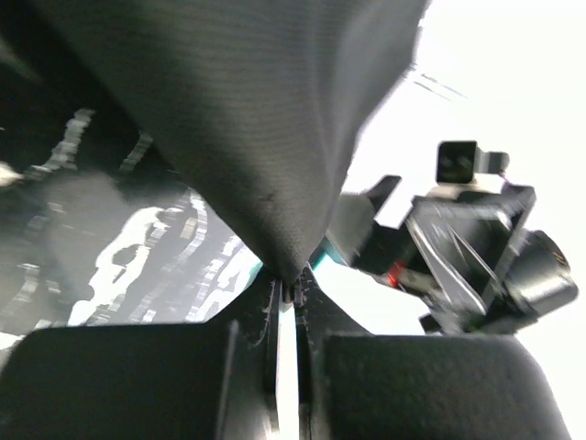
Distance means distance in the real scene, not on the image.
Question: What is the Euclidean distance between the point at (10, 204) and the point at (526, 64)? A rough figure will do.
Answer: 737 mm

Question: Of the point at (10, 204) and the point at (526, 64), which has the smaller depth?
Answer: the point at (10, 204)

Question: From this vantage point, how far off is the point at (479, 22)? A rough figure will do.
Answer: 588 mm

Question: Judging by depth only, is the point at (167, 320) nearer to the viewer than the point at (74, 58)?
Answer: no

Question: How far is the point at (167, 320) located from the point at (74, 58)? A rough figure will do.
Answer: 162 mm

